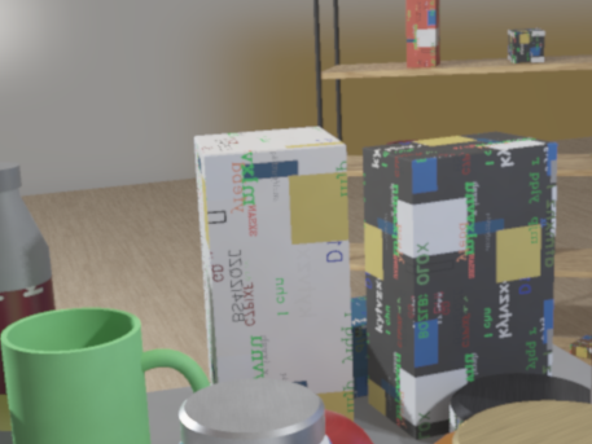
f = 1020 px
The direct distance between the spot at column 97, row 343 and the box at column 277, row 259 works out to 12.0cm.
From the spot at column 415, row 253 to the spot at column 218, row 291 it is 13.2cm.
The scene depth at the box at column 277, row 259 is 52.0cm.
Along the camera's viewing axis, the spot at column 386, row 320 is 63.4cm out.
Out of the spot at column 218, row 291 and the spot at column 437, row 412, the one further from the camera is the spot at column 437, row 412.
Between the spot at column 518, row 36 and the spot at column 386, row 320, the distance is 184.1cm.
The scene depth at the spot at column 152, row 373 is 252.5cm.
distance from the spot at column 437, row 412 to the spot at column 152, row 373 is roughly 197.4cm
